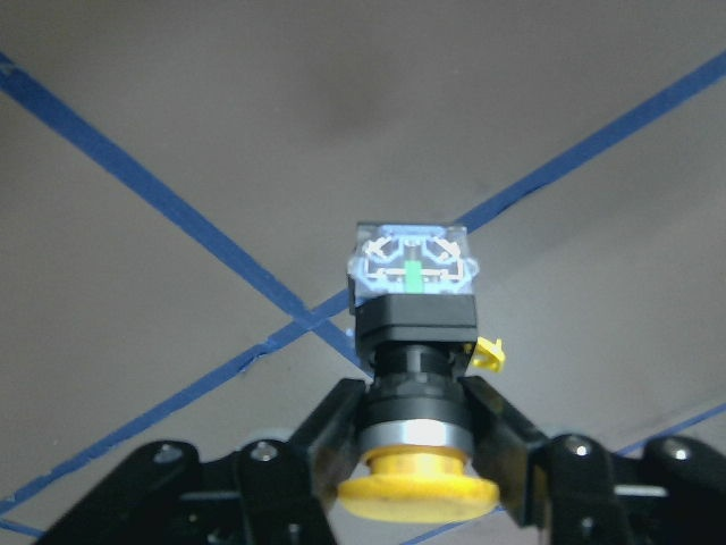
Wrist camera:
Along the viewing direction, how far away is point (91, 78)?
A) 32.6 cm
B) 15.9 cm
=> B) 15.9 cm
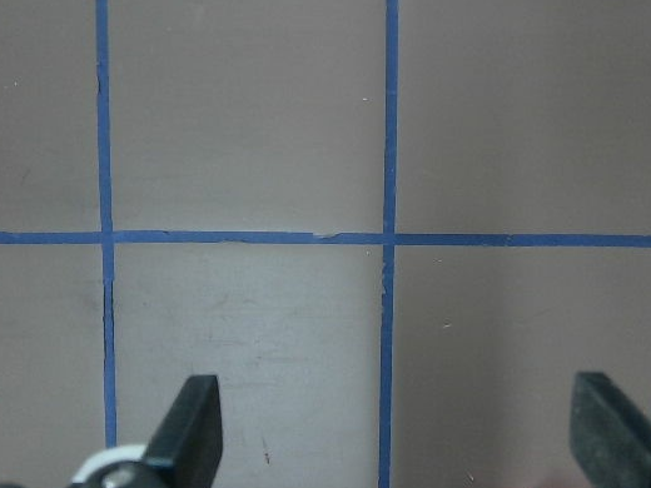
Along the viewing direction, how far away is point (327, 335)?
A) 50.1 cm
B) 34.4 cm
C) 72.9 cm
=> A) 50.1 cm
